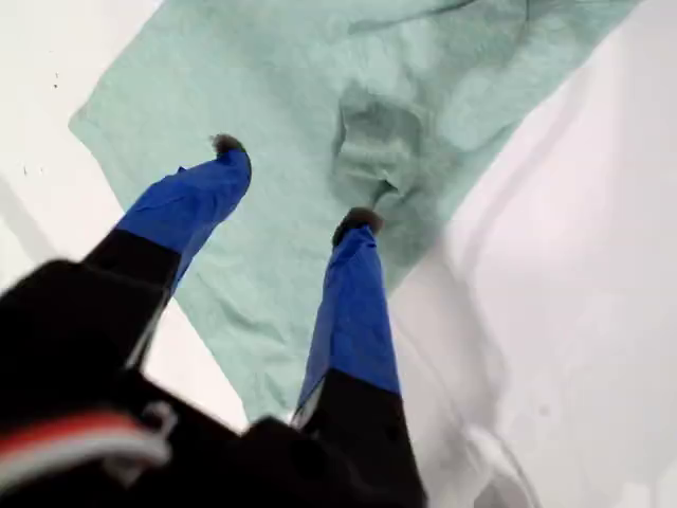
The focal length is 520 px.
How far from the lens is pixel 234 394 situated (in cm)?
40.0

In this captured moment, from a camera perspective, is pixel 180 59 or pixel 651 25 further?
pixel 180 59

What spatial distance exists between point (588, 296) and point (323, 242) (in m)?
0.16

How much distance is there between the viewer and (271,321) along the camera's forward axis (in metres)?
0.37

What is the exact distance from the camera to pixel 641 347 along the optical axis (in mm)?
283

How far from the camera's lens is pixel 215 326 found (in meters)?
0.39

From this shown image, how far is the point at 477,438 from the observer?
1.091 ft

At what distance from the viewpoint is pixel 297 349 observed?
1.209 feet

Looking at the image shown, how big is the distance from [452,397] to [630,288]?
123 millimetres

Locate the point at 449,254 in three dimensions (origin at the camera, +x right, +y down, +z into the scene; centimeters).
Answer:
(6.9, 0.0, 31.3)

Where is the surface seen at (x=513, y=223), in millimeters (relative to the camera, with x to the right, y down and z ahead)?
(101, -17, 295)

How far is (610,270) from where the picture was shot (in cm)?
28.0

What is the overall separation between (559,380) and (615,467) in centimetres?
5.9

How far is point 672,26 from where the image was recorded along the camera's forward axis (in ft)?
0.81

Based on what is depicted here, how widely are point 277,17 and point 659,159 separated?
223 mm

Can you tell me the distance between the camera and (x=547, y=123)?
27.6cm

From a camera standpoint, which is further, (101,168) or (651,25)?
(101,168)

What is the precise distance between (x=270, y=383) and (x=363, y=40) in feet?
0.80

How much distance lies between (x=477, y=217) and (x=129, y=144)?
10.02 inches

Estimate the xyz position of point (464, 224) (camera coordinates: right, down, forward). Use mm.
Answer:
(76, -17, 306)
